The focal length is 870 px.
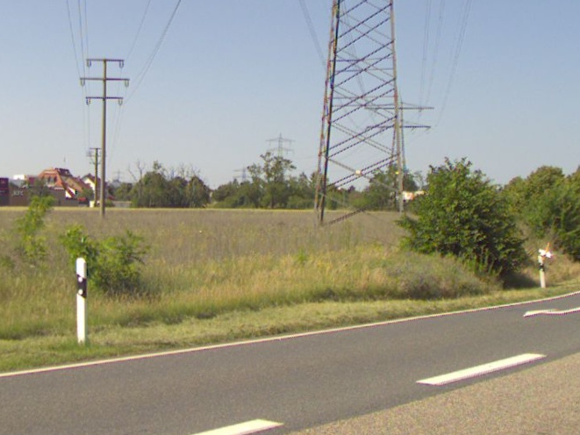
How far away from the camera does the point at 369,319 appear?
1573cm

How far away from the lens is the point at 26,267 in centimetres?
1876

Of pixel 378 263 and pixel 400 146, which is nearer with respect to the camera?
pixel 378 263

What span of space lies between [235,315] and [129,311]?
7.26ft

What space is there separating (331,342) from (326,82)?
180ft

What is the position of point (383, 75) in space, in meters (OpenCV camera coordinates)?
(6.90, -10.62, 70.69)

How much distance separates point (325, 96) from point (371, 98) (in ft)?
10.6

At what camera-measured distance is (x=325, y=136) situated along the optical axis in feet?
226

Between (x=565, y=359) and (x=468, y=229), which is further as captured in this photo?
(x=468, y=229)

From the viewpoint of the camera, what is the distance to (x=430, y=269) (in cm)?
2551

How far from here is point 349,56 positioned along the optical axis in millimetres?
66107

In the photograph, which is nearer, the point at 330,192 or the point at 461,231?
the point at 461,231

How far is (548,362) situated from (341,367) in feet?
8.33

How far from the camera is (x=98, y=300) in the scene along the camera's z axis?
15498 millimetres

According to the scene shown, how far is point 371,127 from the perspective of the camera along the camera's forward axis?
2586 inches

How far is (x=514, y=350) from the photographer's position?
12.0 meters

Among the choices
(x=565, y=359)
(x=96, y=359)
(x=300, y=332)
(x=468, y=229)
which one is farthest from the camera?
(x=468, y=229)

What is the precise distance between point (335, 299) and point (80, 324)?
28.5 feet

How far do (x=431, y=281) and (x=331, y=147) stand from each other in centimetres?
4215

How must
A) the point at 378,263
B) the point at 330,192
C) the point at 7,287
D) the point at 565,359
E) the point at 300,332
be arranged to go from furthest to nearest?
the point at 330,192 > the point at 378,263 > the point at 7,287 > the point at 300,332 > the point at 565,359

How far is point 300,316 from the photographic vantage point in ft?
48.9

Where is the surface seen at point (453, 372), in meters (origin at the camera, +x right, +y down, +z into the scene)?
(1.71, 1.61, 9.92)

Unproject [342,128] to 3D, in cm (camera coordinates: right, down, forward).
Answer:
(389, -682, 7122)
